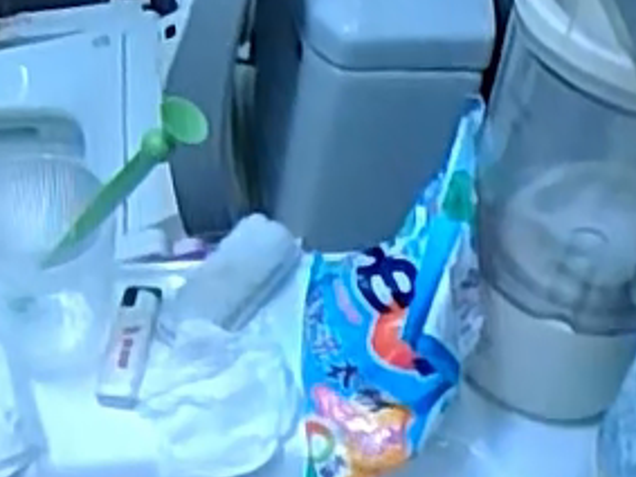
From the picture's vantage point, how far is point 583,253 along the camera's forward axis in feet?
1.967

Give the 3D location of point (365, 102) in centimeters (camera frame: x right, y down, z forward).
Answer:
(3.8, -11.0, 102.6)

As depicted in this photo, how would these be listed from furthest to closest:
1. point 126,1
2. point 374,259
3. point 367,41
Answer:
1. point 126,1
2. point 367,41
3. point 374,259

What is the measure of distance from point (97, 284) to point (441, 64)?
383 mm

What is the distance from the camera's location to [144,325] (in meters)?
0.703

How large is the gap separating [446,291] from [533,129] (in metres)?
0.098

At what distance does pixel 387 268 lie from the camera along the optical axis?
666mm

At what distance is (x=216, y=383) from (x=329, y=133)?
16.24 inches

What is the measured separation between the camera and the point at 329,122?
1037 mm

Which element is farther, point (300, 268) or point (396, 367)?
point (300, 268)

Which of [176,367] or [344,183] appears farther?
[344,183]

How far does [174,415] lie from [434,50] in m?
0.434

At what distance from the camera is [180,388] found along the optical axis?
0.666 metres

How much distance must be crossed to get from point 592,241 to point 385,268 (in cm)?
11.9

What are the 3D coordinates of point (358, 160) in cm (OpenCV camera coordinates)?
(3.3, -6.4, 105.1)

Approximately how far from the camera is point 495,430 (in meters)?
0.683

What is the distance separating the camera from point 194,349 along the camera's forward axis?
2.192 feet

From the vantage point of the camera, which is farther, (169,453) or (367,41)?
(367,41)

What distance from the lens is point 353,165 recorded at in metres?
1.052

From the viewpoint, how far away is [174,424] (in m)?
0.664

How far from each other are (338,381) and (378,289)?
5.4cm

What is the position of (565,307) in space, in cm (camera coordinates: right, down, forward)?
(12.0, 3.3, 62.2)

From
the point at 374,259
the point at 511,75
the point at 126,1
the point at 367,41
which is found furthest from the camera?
the point at 126,1
